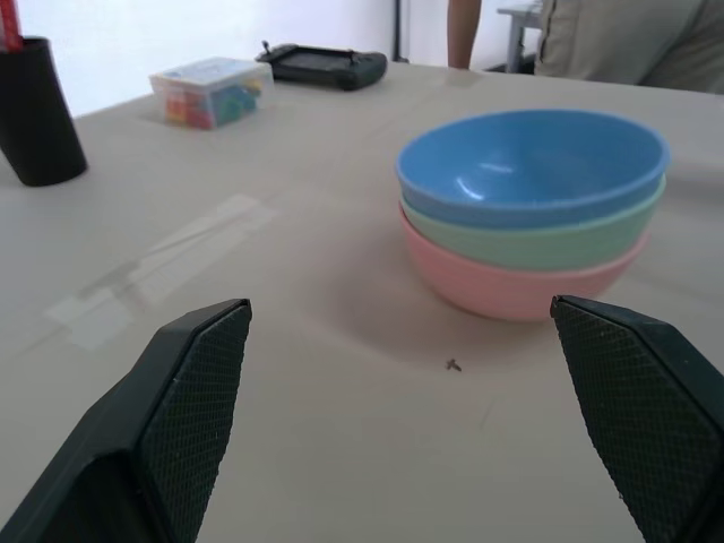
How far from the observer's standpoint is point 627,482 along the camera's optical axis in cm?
7.6

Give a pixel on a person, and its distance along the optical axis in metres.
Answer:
[588,41], 0.880 metres

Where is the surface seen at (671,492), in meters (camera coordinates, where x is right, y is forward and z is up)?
(0.045, 0.065, -0.032)

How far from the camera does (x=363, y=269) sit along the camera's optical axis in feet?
0.976

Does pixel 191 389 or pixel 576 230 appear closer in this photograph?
pixel 191 389

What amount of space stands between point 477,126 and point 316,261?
143 millimetres

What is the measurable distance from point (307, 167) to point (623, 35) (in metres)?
0.788

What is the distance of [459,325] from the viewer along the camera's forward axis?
24.9cm

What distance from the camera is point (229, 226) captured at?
361 mm

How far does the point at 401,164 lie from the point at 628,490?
0.206 metres

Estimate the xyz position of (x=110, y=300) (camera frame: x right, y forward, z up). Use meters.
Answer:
(-0.167, 0.294, -0.017)

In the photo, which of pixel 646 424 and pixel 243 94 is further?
pixel 243 94

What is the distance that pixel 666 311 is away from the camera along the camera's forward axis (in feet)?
0.794

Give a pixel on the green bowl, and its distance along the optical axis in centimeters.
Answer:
[532,236], 19.6 centimeters

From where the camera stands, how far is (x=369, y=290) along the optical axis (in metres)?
0.279

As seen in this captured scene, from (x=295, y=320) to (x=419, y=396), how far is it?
88 mm

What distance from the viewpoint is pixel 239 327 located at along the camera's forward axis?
0.095m

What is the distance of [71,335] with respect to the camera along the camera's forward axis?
270 mm

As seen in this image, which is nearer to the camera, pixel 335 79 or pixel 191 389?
pixel 191 389

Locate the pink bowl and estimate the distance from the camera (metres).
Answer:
[515, 286], 0.214 metres
